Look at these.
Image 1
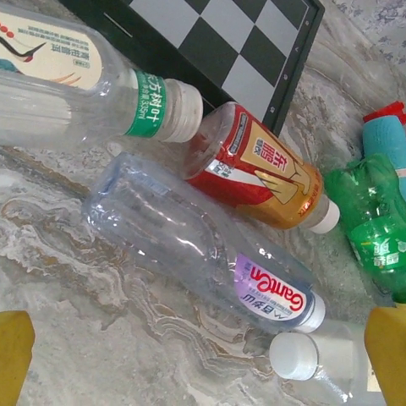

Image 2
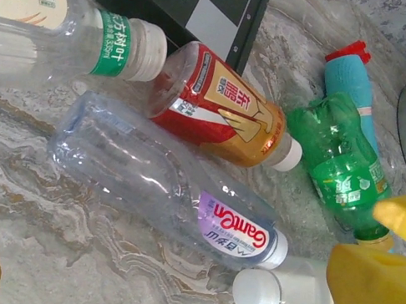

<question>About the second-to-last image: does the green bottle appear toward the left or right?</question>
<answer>Right</answer>
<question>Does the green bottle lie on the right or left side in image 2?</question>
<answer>Right</answer>
